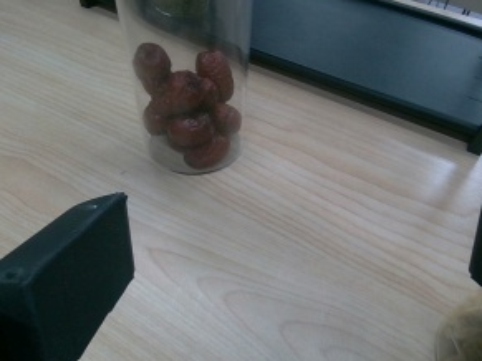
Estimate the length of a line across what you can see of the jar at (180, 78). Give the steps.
Real size ≈ 5.9 cm
Edges: (133, 78), (245, 78)
Size in the image = 245 - 133 = 112 px
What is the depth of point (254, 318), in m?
0.164
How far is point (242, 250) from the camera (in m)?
0.189
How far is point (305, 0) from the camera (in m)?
0.406
